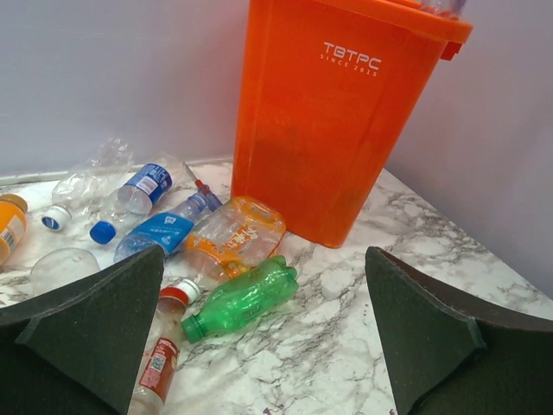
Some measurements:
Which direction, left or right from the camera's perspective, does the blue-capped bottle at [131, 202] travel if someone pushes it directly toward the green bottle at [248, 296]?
Right.
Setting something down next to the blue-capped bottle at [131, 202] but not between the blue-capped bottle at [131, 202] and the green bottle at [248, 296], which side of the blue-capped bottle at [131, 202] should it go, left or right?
Left.
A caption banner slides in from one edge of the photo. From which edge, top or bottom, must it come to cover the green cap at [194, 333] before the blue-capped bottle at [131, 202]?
Bottom.
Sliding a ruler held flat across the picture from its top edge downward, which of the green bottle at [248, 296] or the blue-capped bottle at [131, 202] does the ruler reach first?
The blue-capped bottle.
